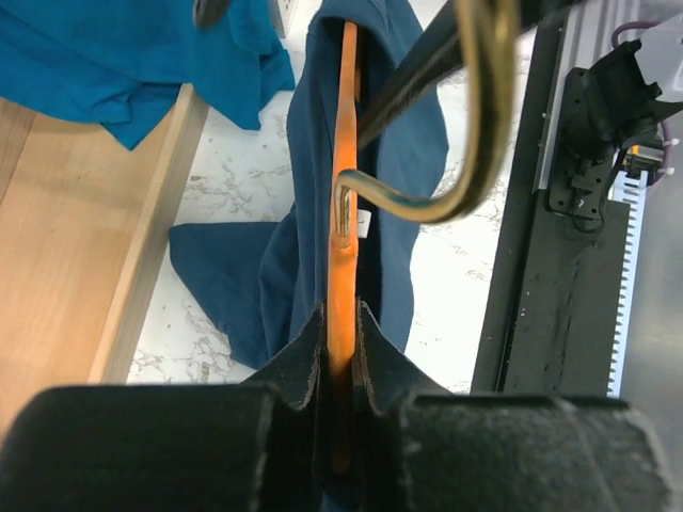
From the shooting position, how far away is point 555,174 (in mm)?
511

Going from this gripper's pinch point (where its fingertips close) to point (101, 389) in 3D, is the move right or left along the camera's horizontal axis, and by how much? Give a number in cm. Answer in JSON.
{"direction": "left", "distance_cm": 1.9}

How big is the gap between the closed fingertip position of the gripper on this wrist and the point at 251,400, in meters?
0.12

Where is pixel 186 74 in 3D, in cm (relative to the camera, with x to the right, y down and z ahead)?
(-19.0, -21.6, 48.9)

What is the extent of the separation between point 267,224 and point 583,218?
1.255ft

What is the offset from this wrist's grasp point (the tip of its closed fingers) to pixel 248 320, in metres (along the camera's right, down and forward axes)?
(-0.109, 0.052, 0.316)

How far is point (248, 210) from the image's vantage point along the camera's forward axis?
52.0 centimetres

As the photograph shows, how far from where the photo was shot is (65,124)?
54.0cm

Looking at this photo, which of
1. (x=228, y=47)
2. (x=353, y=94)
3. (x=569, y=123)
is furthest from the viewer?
(x=569, y=123)

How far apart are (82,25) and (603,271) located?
0.63 metres

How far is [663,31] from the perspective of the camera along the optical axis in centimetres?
36.0

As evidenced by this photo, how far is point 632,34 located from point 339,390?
0.68m

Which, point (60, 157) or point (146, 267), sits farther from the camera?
point (60, 157)

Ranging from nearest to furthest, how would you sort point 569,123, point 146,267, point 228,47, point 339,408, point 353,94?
point 339,408, point 353,94, point 228,47, point 146,267, point 569,123

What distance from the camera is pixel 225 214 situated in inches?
20.44

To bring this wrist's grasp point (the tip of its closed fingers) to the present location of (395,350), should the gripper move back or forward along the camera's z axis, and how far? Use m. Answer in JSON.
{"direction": "back", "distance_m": 0.050}

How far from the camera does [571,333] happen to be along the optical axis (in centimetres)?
48.1

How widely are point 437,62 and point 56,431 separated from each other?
0.403 ft

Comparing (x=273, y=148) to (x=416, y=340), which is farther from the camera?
(x=273, y=148)

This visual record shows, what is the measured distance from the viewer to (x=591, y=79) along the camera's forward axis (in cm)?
42.4

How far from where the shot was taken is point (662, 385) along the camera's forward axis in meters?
0.47

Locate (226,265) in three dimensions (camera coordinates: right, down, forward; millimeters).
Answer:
(-143, 9, 494)

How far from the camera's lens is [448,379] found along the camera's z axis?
0.48m

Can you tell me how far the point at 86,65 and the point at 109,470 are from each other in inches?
23.62

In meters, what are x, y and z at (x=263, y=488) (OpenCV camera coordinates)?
(-0.007, 0.020, 0.035)

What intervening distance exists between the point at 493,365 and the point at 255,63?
436 millimetres

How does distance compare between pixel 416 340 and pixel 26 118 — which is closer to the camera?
pixel 416 340
